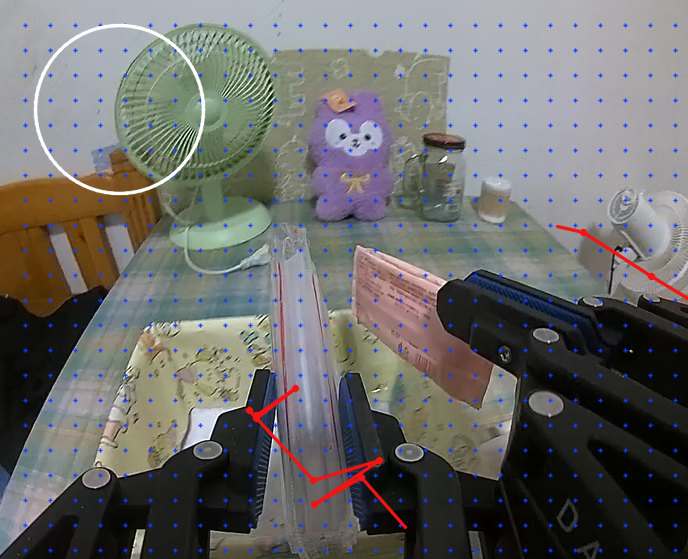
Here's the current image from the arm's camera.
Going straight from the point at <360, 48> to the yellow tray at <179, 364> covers fifty-seven centimetres.
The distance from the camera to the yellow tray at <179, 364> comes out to twenty-five centimetres.
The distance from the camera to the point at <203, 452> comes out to seven centimetres.
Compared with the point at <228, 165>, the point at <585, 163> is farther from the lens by twenty-four centimetres.
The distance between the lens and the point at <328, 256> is fifty-one centimetres.
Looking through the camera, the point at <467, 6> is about fifty-one centimetres away.
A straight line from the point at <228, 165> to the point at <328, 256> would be nineteen centimetres long.
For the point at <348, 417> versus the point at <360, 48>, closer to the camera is the point at <348, 417>.
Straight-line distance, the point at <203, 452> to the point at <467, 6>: seventy-five centimetres.
